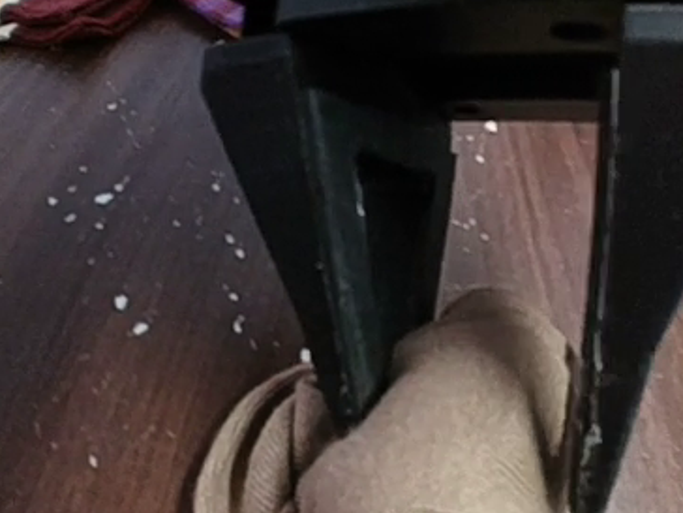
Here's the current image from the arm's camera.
How far is pixel [576, 143] from where the picture was taken? In cm, please.
=> 23.8 cm.
More than 10 cm between the camera and pixel [496, 493]? Yes or no?
=> No.
In terms of distance to the camera, which is greater: pixel [477, 12] or pixel [66, 209]?
=> Pixel [66, 209].
